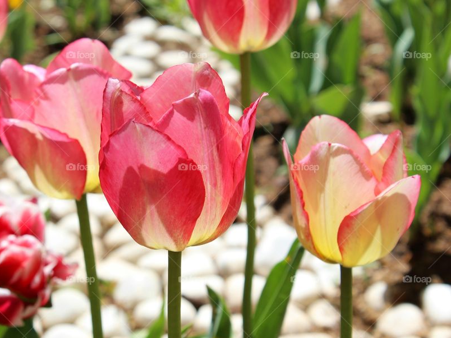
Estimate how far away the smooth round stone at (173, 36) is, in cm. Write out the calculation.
Edge pixels: (154, 33), (197, 39)
Physical size: about 5.0 cm
Size in the image = sqrt((197 - 154)^2 + (39 - 33)^2) = 43 px
Focal length: about 1510 px
Distance = focal length * physical size / size in the image = 1510 * 5.0 / 43 = 175.6 cm
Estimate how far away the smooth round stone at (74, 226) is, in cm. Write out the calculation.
Edge pixels: (57, 223), (101, 226)
Physical size: about 3.5 cm
Size in the image = sqrt((101 - 57)^2 + (226 - 223)^2) = 44 px
Distance = focal length * physical size / size in the image = 1510 * 3.5 / 44 = 120.1 cm
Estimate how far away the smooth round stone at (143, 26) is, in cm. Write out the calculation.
Edge pixels: (123, 29), (158, 24)
Physical size: about 4.2 cm
Size in the image = sqrt((158 - 123)^2 + (29 - 24)^2) = 35 px
Distance = focal length * physical size / size in the image = 1510 * 4.2 / 35 = 181.2 cm
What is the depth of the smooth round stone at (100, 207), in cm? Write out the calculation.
Edge pixels: (91, 193), (109, 226)
Physical size: about 3.0 cm
Size in the image = sqrt((109 - 91)^2 + (226 - 193)^2) = 38 px
Distance = focal length * physical size / size in the image = 1510 * 3.0 / 38 = 119.2 cm
